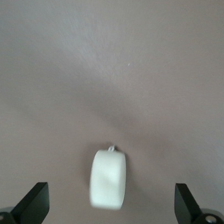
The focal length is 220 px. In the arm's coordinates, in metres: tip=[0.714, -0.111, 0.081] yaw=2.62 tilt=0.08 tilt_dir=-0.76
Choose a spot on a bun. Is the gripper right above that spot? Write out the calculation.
Bun: at (108, 178)
Going straight down, the gripper lands at: (120, 167)
Gap right in the image ≈ -0.012 m
Gap up in the image ≈ -0.011 m
Image right, in the arm's axes = (cos(yaw), sin(yaw)) = (cos(2.62), sin(2.62)) = (-0.867, 0.498)
Image up, in the arm's axes = (-sin(yaw), cos(yaw)) = (-0.498, -0.867)
Move = gap right * image right + gap up * image up = -0.012 * (-0.867, 0.498) + (-0.011) * (-0.498, -0.867) = (0.016, 0.004) m
Goal = tip + move = (0.714, -0.111) + (0.016, 0.004) = (0.730, -0.107) m
Distance to move = sqrt(0.016^2 + 0.004^2) = 0.016 m
Lined up (within 0.02 m)? 0.016 < 0.02, so yes
